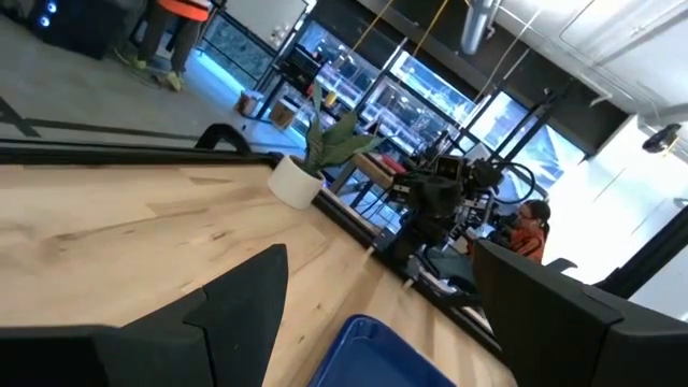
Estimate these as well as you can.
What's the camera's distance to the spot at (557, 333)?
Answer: 0.2 ft.
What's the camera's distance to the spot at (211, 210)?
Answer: 1.6 ft.
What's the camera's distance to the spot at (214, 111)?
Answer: 13.4 ft.
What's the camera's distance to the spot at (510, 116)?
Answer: 14.8 ft.
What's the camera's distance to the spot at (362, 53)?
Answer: 15.1 ft.
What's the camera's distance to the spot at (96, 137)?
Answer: 6.8 ft.
